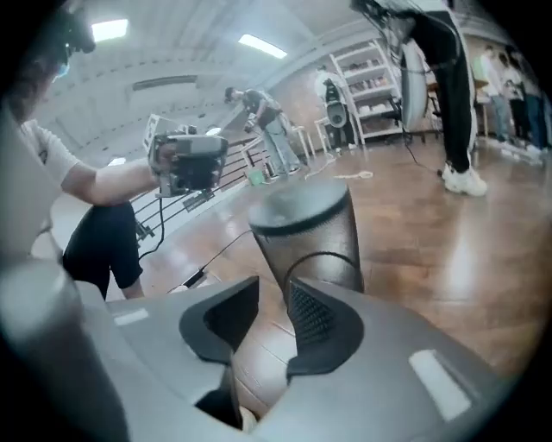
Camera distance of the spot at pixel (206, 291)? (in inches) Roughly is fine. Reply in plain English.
Measured from the camera, the spot at pixel (206, 291) is 3 in away.

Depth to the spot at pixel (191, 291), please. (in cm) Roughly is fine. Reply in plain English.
Along the camera's viewing axis, the spot at pixel (191, 291) is 7 cm out.

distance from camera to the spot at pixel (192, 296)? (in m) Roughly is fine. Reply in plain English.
The depth of the spot at pixel (192, 296) is 0.06 m.

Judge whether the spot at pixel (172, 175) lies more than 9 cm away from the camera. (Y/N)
Y.

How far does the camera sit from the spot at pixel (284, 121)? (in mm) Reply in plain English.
From the viewpoint of this photo, the spot at pixel (284, 121) is 1558 mm away.

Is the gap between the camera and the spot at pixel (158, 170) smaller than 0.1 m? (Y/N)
N.

